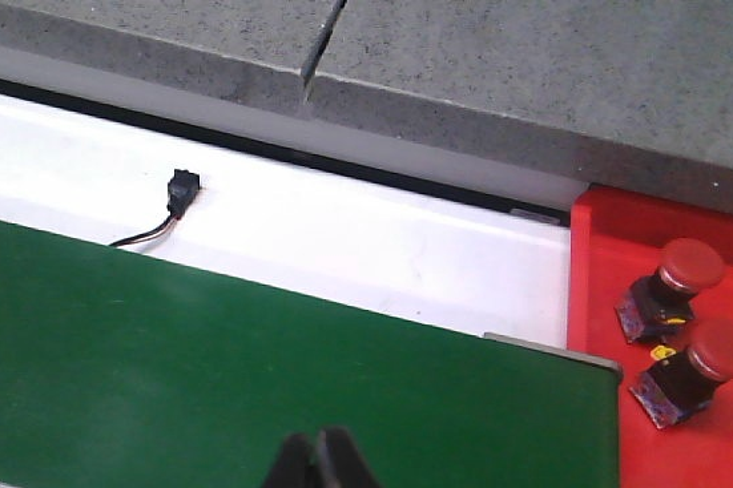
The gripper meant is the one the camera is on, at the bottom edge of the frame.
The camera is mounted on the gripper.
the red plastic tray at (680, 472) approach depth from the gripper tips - 23.0 cm
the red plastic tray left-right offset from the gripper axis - right 21.8 cm
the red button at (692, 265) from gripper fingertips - 35.9 cm
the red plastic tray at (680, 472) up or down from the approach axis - down
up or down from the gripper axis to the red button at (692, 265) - down
